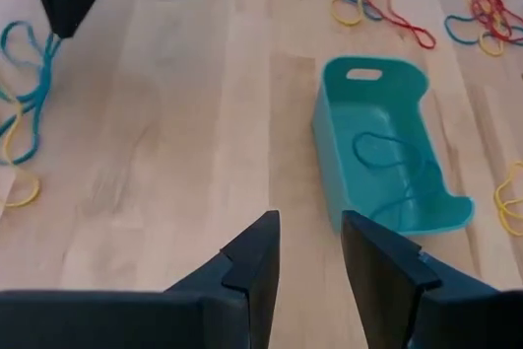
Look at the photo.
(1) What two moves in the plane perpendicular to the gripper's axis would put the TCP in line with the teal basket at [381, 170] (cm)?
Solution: Move 8 centimetres right and 4 centimetres down.
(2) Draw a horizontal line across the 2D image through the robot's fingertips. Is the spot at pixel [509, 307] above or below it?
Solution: In the 2D image, the spot at pixel [509, 307] is below the robot's fingertips.
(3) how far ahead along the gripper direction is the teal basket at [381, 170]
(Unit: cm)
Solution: Still 19 centimetres.
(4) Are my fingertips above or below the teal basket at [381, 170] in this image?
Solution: In the image, the fingertips are below the teal basket at [381, 170].
